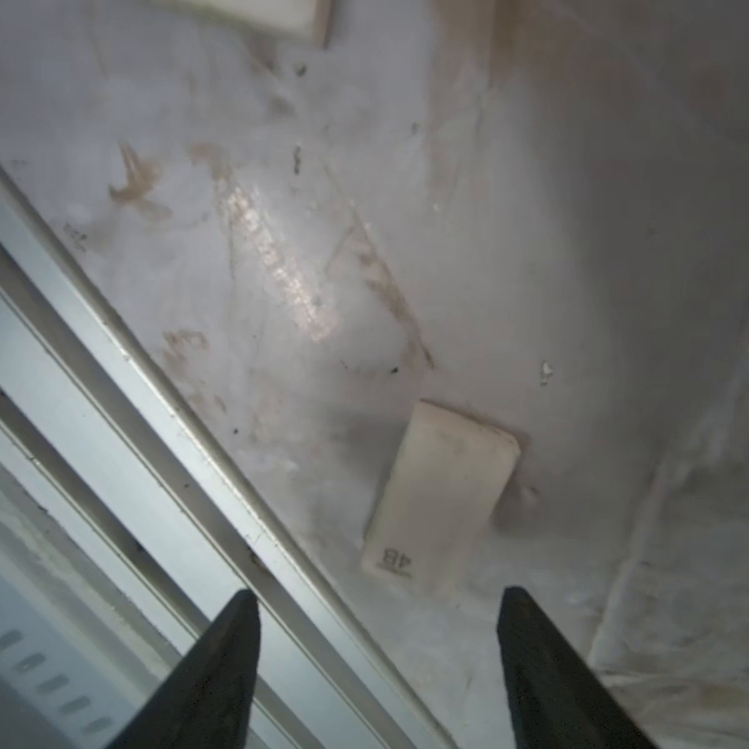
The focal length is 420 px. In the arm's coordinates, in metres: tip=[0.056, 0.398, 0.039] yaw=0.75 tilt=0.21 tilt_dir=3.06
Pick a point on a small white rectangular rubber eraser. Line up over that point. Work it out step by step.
Small white rectangular rubber eraser: at (442, 499)
Where the gripper would land: (390, 572)
Error right in the image ≈ 0.012 m
Error up in the image ≈ 0.022 m
Image right, in the arm's axes = (cos(yaw), sin(yaw)) = (cos(0.75), sin(0.75)) = (0.732, 0.682)
Image up, in the arm's axes = (-sin(yaw), cos(yaw)) = (-0.682, 0.732)
Move = error right × image right + error up × image up = 0.012 × (0.732, 0.682) + 0.022 × (-0.682, 0.732) = (-0.006, 0.024) m
New position = tip + move = (0.056, 0.398) + (-0.006, 0.024) = (0.050, 0.422) m
Length of the move = √((-0.006)² + 0.024²) = 0.025 m
Lined up to begin with (within 0.02 m)? 0.025 ≥ 0.02, so no
